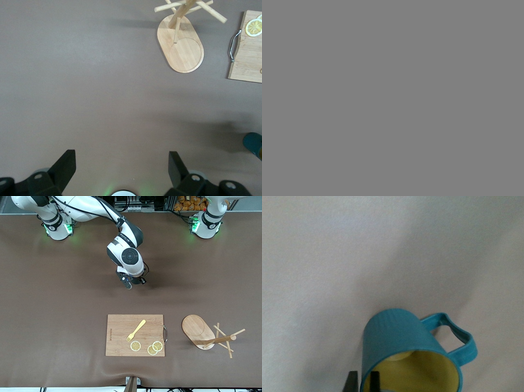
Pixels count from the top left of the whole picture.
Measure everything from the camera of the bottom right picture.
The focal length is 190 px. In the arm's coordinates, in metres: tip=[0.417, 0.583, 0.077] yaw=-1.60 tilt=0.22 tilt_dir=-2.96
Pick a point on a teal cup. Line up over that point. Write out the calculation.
Teal cup: pixel (409, 355)
Going straight down, the gripper lands at: (364, 380)
Error right in the picture ~ 0.054 m
Error up in the picture ~ -0.015 m (measured in the arm's xy plane; from this camera angle, the point appears above the landing spot)
Picture right, in the arm's axes = (cos(yaw), sin(yaw)) = (cos(-1.60), sin(-1.60)) = (-0.029, -1.000)
Picture up, in the arm's axes = (-sin(yaw), cos(yaw)) = (1.000, -0.029)
Move = error right * picture right + error up * picture up = 0.054 * (-0.029, -1.000) + (-0.015) * (1.000, -0.029) = (-0.017, -0.054) m
Goal = tip + move = (0.417, 0.583) + (-0.017, -0.054) = (0.400, 0.529) m
Length of the move = sqrt((-0.017)**2 + (-0.054)**2) = 0.057 m
Already lined up (within 0.02 m)? 0.057 >= 0.02, so no
